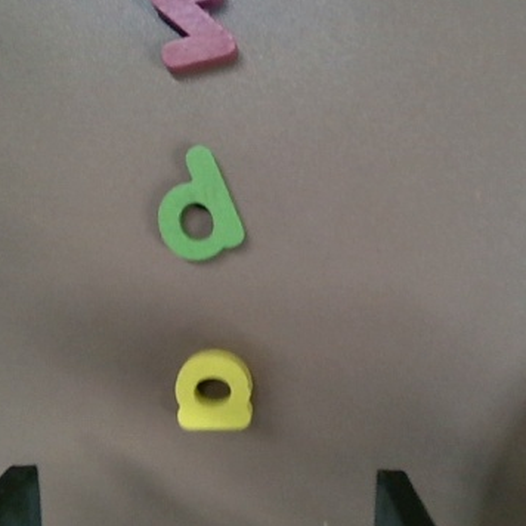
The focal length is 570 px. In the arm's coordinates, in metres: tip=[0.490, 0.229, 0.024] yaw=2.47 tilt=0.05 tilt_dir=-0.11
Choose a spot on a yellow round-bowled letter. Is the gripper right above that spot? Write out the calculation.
Yellow round-bowled letter: at (213, 392)
Spot straight below the gripper: (222, 437)
Error right in the image ≈ -0.002 m
Error up in the image ≈ 0.016 m
Image right, in the arm's axes = (cos(yaw), sin(yaw)) = (cos(2.47), sin(2.47)) = (-0.783, 0.622)
Image up, in the arm's axes = (-sin(yaw), cos(yaw)) = (-0.622, -0.783)
Move = error right × image right + error up × image up = -0.002 × (-0.783, 0.622) + 0.016 × (-0.622, -0.783) = (-0.008, -0.014) m
New position = tip + move = (0.490, 0.229) + (-0.008, -0.014) = (0.482, 0.215) m
Distance to move = √((-0.008)² + (-0.014)²) = 0.016 m
Lined up (within 0.02 m)? 0.016 < 0.02, so yes
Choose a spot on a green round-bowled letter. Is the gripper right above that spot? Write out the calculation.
Green round-bowled letter: at (201, 209)
Spot straight below the gripper: (222, 437)
Error right in the image ≈ -0.005 m
Error up in the image ≈ 0.077 m
Image right, in the arm's axes = (cos(yaw), sin(yaw)) = (cos(2.47), sin(2.47)) = (-0.783, 0.622)
Image up, in the arm's axes = (-sin(yaw), cos(yaw)) = (-0.622, -0.783)
Move = error right × image right + error up × image up = -0.005 × (-0.783, 0.622) + 0.077 × (-0.622, -0.783) = (-0.044, -0.063) m
New position = tip + move = (0.490, 0.229) + (-0.044, -0.063) = (0.446, 0.166) m
Distance to move = √((-0.044)² + (-0.063)²) = 0.077 m
Lined up (within 0.02 m)? 0.077 ≥ 0.02, so no
